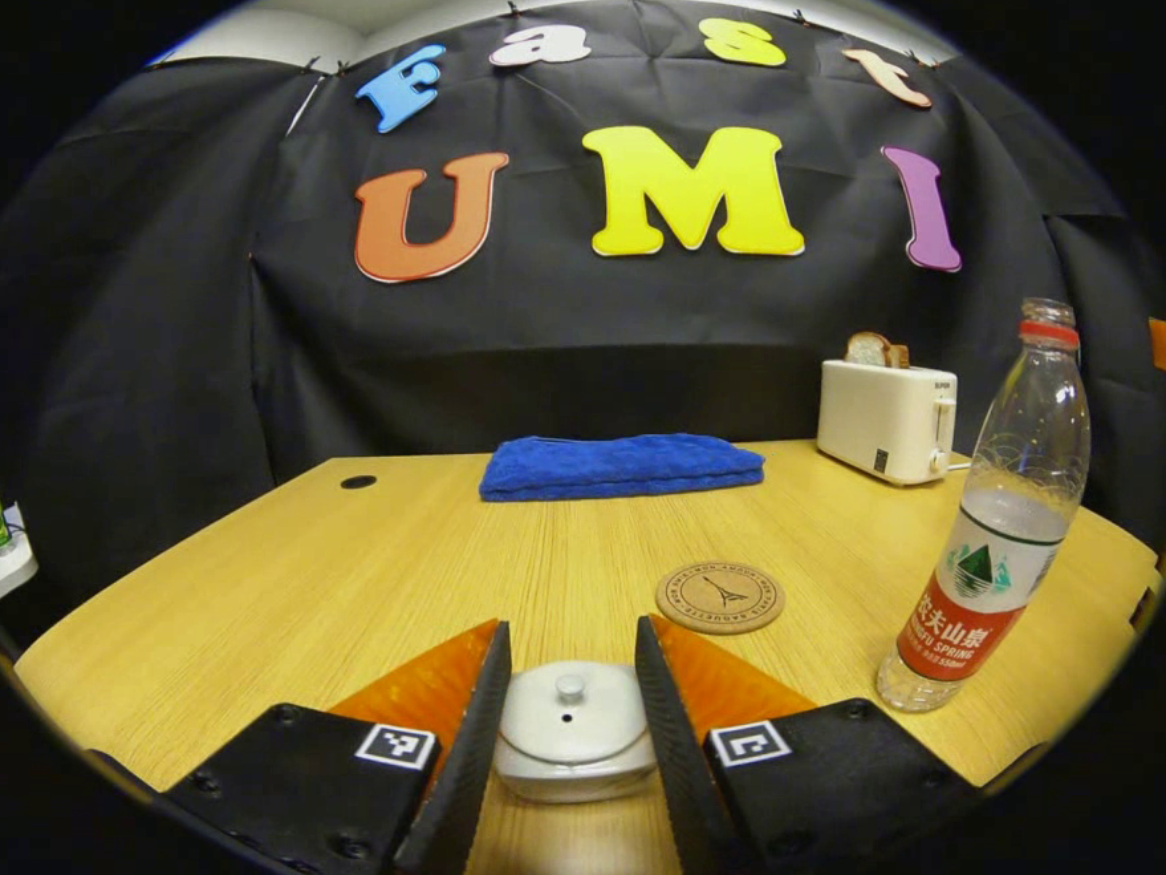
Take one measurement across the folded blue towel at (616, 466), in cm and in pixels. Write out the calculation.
True size ~ 32.6 cm
Opposite edges: (484, 470), (763, 462)
Apparent size = sqrt((763 - 484)**2 + (470 - 462)**2) = 279 px
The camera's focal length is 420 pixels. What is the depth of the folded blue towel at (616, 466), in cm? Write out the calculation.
Distance from the camera = focal length * true size / apparent size = 420 * 32.6 / 279 = 49.1 cm
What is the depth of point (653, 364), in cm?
58.5
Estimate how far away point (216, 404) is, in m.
0.58
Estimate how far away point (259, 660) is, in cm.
17.9
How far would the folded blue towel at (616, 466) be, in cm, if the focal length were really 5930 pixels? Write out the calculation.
Distance from the camera = focal length * true size / apparent size = 5930 * 32.6 / 279 = 692.9 cm
